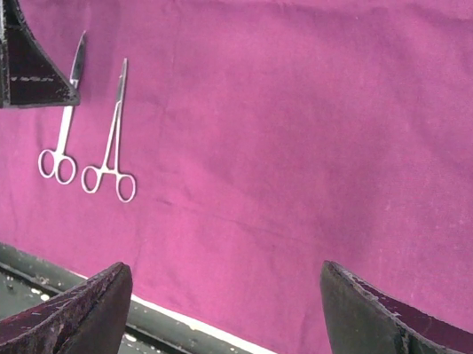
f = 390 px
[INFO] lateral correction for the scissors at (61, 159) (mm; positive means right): -185
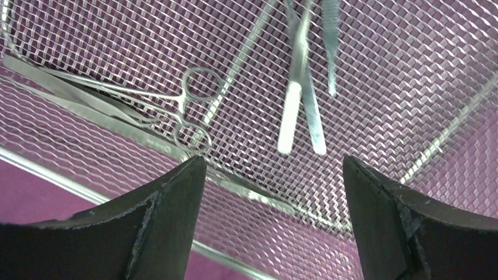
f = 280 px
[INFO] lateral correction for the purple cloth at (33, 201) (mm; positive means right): -208
